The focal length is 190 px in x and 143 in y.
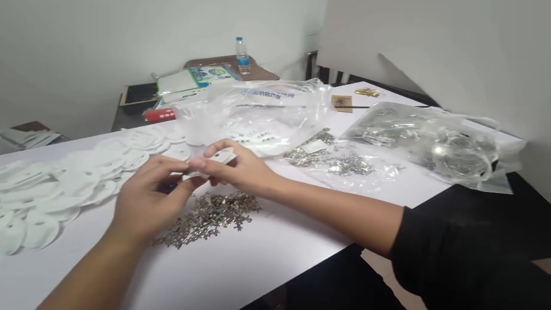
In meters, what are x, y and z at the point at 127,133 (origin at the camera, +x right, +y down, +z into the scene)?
(-0.352, -0.069, 0.476)

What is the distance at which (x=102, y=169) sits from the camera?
15.64 inches

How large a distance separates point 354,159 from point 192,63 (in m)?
1.22

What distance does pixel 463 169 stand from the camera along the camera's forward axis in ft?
1.23

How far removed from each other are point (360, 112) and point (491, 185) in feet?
1.27

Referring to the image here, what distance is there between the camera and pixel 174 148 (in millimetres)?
501

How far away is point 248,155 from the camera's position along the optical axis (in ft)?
0.86

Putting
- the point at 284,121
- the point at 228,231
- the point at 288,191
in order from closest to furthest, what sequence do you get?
the point at 288,191
the point at 228,231
the point at 284,121

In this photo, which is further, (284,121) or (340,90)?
(340,90)

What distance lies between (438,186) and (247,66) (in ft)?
3.57

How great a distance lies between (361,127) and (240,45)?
2.982 ft

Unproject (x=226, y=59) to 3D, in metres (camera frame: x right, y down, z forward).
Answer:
(-0.316, -0.821, 1.202)

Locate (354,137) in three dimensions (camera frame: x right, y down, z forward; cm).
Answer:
(20.4, -6.0, 47.4)

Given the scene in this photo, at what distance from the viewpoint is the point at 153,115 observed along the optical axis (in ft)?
2.18

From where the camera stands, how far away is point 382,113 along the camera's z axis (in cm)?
47.3

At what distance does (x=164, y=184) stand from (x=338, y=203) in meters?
0.23

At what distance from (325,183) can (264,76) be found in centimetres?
90.6

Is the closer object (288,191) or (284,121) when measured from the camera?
(288,191)

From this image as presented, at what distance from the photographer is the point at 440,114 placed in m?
0.45

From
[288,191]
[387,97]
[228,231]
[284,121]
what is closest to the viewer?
[288,191]

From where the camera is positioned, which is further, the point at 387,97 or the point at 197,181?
the point at 387,97

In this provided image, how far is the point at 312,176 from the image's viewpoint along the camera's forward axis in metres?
0.40

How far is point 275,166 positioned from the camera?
0.42m
